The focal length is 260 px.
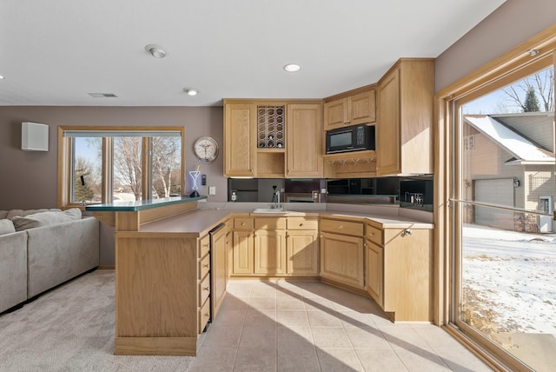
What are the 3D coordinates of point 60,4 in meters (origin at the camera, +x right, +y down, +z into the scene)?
(-1.38, -1.14, 1.66)

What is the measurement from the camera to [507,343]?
5.97ft

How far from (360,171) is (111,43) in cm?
292

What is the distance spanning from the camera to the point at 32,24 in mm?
1869

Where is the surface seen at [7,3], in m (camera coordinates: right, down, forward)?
(-1.71, -1.15, 1.66)

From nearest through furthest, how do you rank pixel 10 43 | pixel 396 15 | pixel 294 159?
pixel 396 15, pixel 10 43, pixel 294 159

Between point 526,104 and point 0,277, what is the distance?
14.1 feet

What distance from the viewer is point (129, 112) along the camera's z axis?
382 centimetres

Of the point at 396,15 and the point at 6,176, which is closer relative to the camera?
the point at 396,15

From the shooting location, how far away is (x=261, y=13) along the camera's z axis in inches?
68.7

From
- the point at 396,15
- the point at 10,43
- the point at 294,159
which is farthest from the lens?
the point at 294,159

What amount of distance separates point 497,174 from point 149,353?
2.78 metres

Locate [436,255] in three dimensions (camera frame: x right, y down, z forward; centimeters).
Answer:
(140, 61, 232)

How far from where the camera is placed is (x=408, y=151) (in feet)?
7.94

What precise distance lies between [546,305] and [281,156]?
291 centimetres

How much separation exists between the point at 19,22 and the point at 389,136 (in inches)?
123

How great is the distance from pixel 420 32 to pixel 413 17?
24 cm

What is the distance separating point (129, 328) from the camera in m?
1.90

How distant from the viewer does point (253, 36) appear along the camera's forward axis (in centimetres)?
201

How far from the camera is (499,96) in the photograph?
1.83m

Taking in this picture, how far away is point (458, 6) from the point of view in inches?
65.9

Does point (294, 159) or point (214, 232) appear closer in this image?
point (214, 232)

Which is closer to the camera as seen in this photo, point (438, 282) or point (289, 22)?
point (289, 22)
